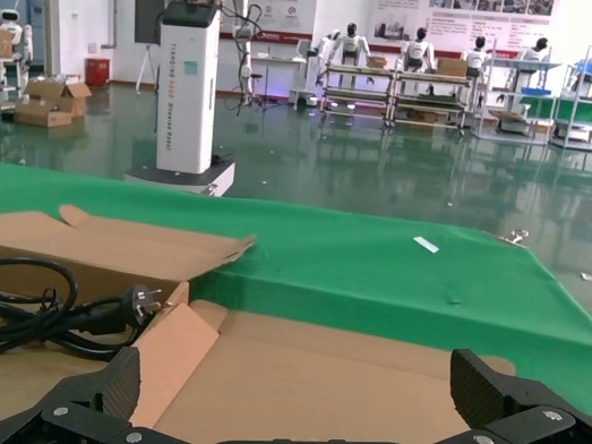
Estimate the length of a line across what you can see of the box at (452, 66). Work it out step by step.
True span ≈ 34.9 cm
Endpoints: (439, 65), (467, 69)
Span in the image = sqrt((467 - 439)^2 + (69 - 65)^2) = 28 px
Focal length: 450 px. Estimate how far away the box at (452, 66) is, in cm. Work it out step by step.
Depth = focal length * true span / span in the image = 450 * 34.9 / 28 = 560.9 cm
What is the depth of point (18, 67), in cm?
507.9
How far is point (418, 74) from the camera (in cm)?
571.4
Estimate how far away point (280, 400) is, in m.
0.355
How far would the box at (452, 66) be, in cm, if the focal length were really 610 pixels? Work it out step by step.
Depth = focal length * true span / span in the image = 610 * 34.9 / 28 = 760.3 cm
